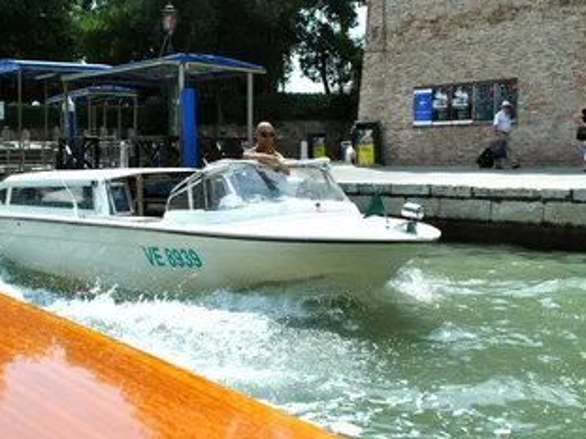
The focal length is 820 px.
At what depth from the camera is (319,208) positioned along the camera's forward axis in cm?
738

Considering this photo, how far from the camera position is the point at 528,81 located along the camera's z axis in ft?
59.7

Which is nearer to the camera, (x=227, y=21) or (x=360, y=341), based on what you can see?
(x=360, y=341)

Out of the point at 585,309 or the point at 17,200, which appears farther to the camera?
the point at 17,200

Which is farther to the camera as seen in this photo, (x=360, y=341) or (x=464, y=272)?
(x=464, y=272)

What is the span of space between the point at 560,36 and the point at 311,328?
13.5 meters

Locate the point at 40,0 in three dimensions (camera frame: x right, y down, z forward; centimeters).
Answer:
(-1051, -912, 3447)

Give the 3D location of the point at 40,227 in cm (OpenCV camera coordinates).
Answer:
(-256, 8, 841)

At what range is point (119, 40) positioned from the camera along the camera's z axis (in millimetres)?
32463

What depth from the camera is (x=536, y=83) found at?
18038 mm

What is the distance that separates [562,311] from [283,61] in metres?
27.5

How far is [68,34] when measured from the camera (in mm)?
36271

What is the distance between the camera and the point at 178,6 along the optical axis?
28.3m

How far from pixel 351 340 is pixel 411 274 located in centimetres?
287

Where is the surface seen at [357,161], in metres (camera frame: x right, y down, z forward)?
(1.74, -1.58, 22.12)

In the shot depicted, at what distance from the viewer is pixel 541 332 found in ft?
19.9

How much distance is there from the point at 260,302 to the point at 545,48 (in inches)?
522

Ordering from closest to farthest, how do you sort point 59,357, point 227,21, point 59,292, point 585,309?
point 59,357 → point 585,309 → point 59,292 → point 227,21

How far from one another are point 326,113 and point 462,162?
11184 mm

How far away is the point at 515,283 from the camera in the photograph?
825 centimetres

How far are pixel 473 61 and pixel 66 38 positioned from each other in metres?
22.6

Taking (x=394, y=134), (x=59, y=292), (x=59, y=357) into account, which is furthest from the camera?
(x=394, y=134)

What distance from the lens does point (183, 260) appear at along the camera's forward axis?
7.07 meters
